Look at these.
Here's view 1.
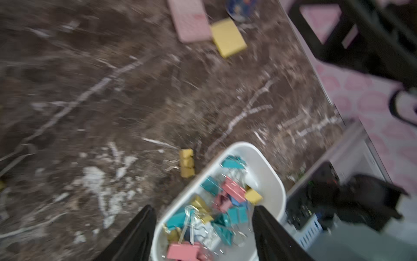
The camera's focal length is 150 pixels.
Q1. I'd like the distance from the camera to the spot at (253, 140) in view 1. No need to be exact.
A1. The spot at (253, 140) in view 1 sits about 364 mm away.

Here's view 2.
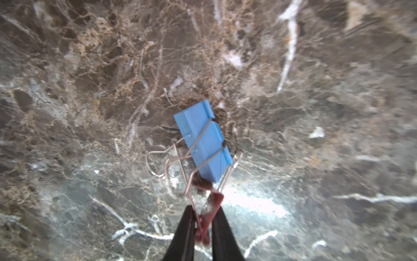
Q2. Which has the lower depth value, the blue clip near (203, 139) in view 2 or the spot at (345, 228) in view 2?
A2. The closer one is the blue clip near (203, 139) in view 2.

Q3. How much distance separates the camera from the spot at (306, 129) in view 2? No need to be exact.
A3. Roughly 115 mm from the viewpoint.

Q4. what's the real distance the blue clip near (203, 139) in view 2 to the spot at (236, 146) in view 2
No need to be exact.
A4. Straight line: 33 mm.

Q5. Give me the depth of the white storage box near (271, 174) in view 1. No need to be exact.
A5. Its depth is about 295 mm.

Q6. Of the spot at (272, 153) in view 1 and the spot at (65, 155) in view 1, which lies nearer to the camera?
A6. I'd say the spot at (65, 155) in view 1.

